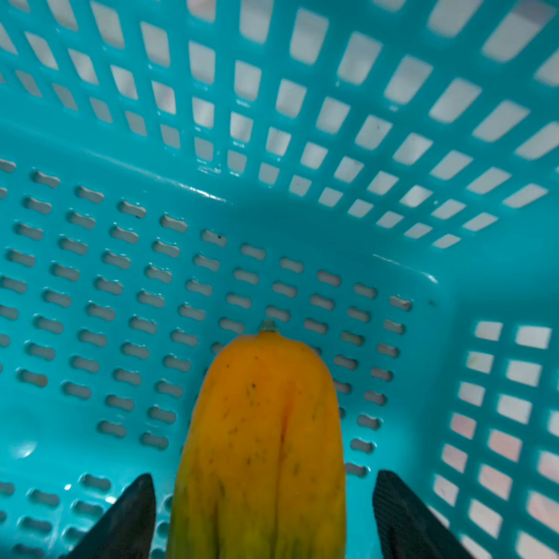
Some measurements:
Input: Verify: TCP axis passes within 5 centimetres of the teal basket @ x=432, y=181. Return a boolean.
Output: False
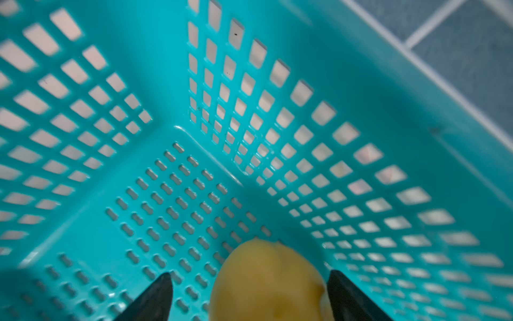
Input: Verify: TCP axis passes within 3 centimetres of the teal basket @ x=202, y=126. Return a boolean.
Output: False
